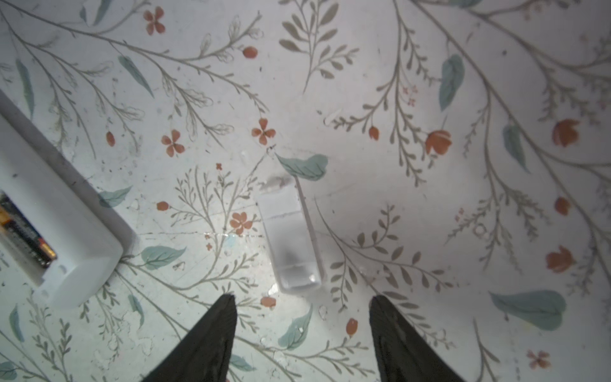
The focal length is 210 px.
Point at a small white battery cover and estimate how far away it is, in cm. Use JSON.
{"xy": [289, 231], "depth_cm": 11.9}
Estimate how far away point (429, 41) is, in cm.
9.9
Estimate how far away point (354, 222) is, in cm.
11.3
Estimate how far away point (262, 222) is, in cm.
12.1
